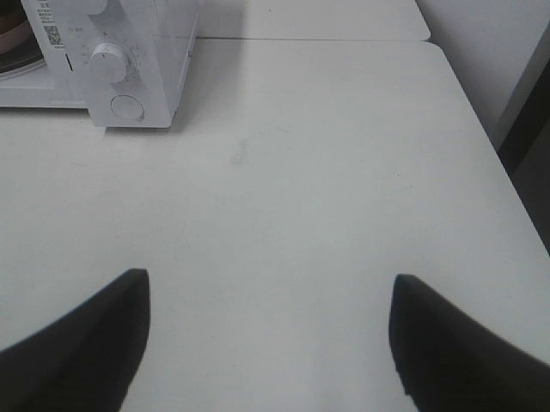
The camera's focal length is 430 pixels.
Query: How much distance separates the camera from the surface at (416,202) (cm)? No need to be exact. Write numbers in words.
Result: forty-six centimetres
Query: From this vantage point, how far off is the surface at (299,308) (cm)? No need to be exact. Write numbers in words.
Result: thirty-seven centimetres
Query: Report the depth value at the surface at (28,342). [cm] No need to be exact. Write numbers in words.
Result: eight centimetres
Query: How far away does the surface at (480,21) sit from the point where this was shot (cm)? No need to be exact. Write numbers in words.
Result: sixty-five centimetres
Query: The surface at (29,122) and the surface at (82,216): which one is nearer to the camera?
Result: the surface at (82,216)
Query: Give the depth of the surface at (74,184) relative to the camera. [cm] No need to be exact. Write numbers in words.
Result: forty-seven centimetres
